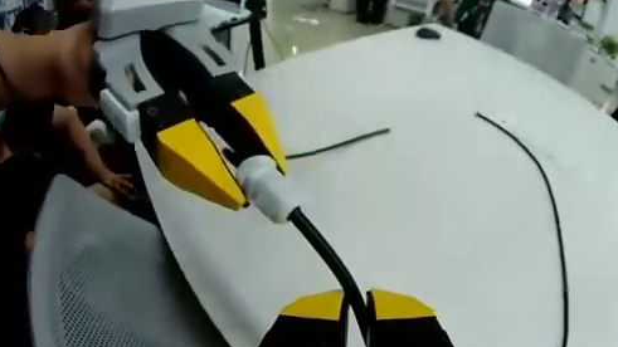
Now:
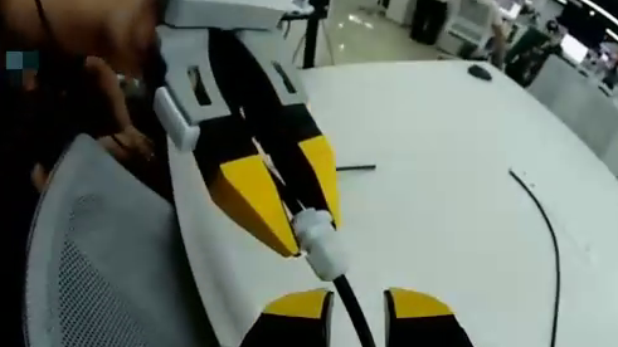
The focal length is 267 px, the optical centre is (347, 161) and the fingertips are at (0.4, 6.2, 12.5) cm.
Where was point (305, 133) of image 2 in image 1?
[237, 94]
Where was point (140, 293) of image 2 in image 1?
[142, 312]
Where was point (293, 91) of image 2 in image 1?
[223, 64]
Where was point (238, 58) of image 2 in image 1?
[169, 50]
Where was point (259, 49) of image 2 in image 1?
[187, 38]
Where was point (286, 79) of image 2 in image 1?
[215, 56]
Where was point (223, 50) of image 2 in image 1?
[154, 47]
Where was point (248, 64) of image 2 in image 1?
[178, 52]
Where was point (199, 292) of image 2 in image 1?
[200, 302]
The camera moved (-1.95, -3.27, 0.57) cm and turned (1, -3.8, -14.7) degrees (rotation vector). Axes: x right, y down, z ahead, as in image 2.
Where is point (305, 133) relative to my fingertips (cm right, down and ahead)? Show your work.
In image 1: (237, 94)
Lens distortion: too large to triangulate
Estimated depth ~ 13.1 cm
Right of the camera = (x - centre x) * depth / focal length = (305 - 347) * 13.1 / 267 = -2.1 cm
Down from the camera = (y - centre y) * depth / focal length = (133 - 161) * 13.1 / 267 = -1.4 cm
From the fingertips = (right, down, depth) - fingertips = (-2.1, -1.4, 13.1) - (0.4, 6.2, 12.5) = (-2.5, -7.6, 0.6) cm
Between the fingers? no
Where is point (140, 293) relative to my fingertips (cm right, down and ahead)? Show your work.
In image 1: (142, 312)
Lens distortion: too large to triangulate
Estimated depth ~ 17.7 cm
Right of the camera ~ -20.3 cm
Down from the camera ~ 12.9 cm
From the fingertips = (right, down, depth) - fingertips = (-20.3, 12.9, 17.7) - (0.4, 6.2, 12.5) = (-20.7, 6.7, 5.2) cm
Between the fingers? no
